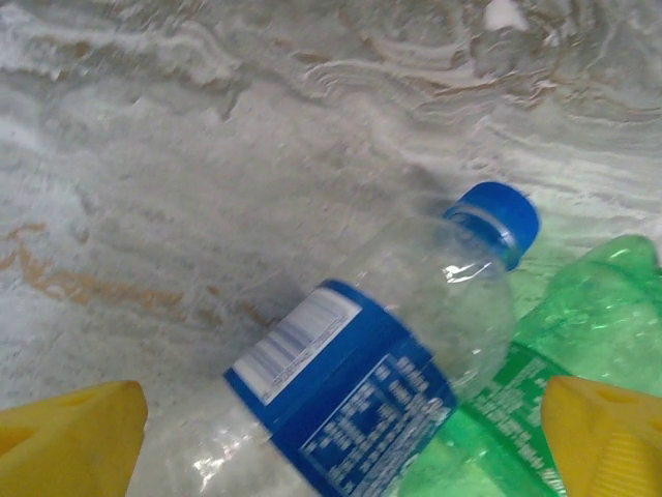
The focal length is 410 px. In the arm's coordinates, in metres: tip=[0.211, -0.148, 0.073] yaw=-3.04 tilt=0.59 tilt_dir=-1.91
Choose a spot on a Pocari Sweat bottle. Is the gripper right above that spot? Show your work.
Pocari Sweat bottle: pixel (334, 403)
Spot straight below the gripper: (339, 399)
Gap right in the picture ≈ -0.001 m
Gap up in the picture ≈ -0.001 m
Picture right, in the arm's axes = (cos(yaw), sin(yaw)) = (cos(-3.04), sin(-3.04)) = (-0.995, -0.101)
Picture up, in the arm's axes = (-sin(yaw), cos(yaw)) = (0.101, -0.995)
Move = gap right * picture right + gap up * picture up = -0.001 * (-0.995, -0.101) + (-0.001) * (0.101, -0.995) = (0.001, 0.001) m
New position = tip + move = (0.211, -0.148) + (0.001, 0.001) = (0.212, -0.147) m
Distance to move = sqrt(0.001^2 + 0.001^2) = 0.001 m
Lined up (within 0.02 m)? 0.001 < 0.02, so yes
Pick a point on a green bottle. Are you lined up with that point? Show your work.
Green bottle: pixel (594, 328)
Spot straight below the gripper: (339, 399)
Gap right in the picture ≈ 0.093 m
Gap up in the picture ≈ 0.012 m
Picture right, in the arm's axes = (cos(yaw), sin(yaw)) = (cos(-3.04), sin(-3.04)) = (-0.995, -0.101)
Picture up, in the arm's axes = (-sin(yaw), cos(yaw)) = (0.101, -0.995)
Move = gap right * picture right + gap up * picture up = 0.093 * (-0.995, -0.101) + 0.012 * (0.101, -0.995) = (-0.091, -0.021) m
New position = tip + move = (0.211, -0.148) + (-0.091, -0.021) = (0.120, -0.169) m
Distance to move = sqrt((-0.091)^2 + (-0.021)^2) = 0.093 m
Lined up (within 0.02 m)? 0.093 >= 0.02, so no
